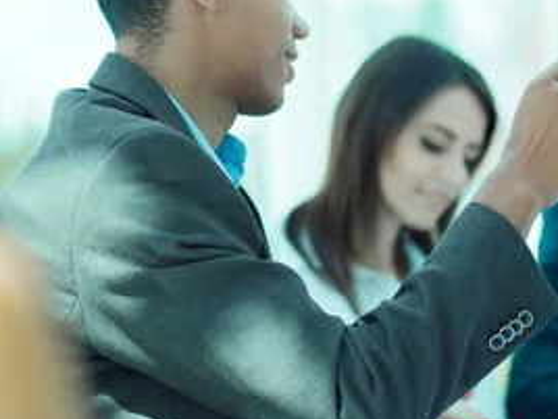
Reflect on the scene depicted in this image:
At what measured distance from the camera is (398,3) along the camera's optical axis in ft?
17.2

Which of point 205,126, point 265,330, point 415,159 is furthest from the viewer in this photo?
point 415,159

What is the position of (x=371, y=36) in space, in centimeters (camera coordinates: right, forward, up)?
(28, 518, 51)

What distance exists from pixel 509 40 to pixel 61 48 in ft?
4.58

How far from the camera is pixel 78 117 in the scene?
167 centimetres

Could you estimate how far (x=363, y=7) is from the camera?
17.0 feet

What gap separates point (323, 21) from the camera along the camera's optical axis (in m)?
5.08

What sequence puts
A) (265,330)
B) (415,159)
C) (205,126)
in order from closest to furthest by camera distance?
(265,330) → (205,126) → (415,159)

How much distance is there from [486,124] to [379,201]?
28 cm

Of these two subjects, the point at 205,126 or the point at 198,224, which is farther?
the point at 205,126

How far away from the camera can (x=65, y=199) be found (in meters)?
1.60

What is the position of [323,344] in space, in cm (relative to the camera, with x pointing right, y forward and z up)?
(4, 146, -11)

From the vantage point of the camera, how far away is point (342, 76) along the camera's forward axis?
518 cm

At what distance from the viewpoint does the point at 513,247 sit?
4.99 feet

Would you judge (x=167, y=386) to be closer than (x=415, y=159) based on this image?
Yes

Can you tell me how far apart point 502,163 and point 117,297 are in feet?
1.21

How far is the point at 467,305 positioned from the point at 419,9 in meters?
3.85

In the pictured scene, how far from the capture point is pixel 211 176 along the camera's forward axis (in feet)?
5.11

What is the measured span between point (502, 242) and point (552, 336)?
102 centimetres

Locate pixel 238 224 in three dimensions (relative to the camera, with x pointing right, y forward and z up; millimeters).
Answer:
(-36, 1559, -13)

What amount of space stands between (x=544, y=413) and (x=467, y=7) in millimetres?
3087

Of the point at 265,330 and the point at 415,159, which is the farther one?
the point at 415,159

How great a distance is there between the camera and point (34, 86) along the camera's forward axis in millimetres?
4965
